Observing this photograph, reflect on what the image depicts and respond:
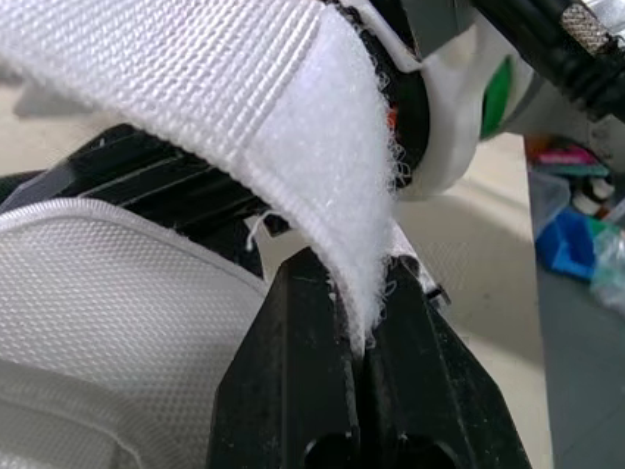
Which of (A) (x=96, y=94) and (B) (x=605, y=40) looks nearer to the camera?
(A) (x=96, y=94)

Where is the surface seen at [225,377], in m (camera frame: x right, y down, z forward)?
(-0.010, 0.016, 0.064)

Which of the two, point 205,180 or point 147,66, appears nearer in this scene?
point 147,66

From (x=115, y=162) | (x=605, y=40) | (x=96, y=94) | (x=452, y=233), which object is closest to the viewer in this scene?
(x=96, y=94)

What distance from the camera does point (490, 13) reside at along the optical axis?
0.318 ft

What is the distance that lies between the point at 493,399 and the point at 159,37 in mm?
57

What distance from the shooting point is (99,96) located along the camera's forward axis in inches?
2.41

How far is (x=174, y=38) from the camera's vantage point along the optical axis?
0.07m

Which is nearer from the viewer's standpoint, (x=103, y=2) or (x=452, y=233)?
(x=103, y=2)

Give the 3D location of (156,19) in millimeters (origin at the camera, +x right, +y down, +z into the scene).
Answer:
(-19, -26, 69)

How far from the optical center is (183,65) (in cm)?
6.6

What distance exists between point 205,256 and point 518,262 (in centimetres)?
17.4

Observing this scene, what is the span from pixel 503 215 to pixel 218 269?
18.4 centimetres

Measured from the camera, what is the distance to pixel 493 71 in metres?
0.14

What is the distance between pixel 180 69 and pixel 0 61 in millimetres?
19

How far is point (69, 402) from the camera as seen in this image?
0.289ft

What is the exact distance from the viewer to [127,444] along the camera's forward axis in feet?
0.28

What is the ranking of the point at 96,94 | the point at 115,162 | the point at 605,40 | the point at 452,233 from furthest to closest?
the point at 452,233
the point at 115,162
the point at 605,40
the point at 96,94

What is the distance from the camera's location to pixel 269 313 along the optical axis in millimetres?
69

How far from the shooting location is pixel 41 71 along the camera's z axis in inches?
2.37

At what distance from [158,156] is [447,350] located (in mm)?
81

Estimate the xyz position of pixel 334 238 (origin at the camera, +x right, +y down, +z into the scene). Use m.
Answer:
(0.003, 0.001, 0.069)

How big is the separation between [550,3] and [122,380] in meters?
0.09
